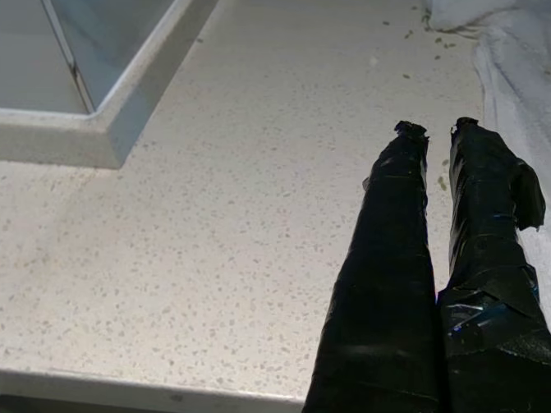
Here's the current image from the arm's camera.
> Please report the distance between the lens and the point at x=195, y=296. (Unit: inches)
14.9 in.
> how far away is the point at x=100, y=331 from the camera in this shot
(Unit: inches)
14.5 in.
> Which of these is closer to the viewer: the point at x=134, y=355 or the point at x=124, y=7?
The point at x=134, y=355.
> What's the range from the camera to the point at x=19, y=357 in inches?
14.3 in.
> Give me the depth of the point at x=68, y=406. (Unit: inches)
14.6 in.
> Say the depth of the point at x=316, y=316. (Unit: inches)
14.1 in.
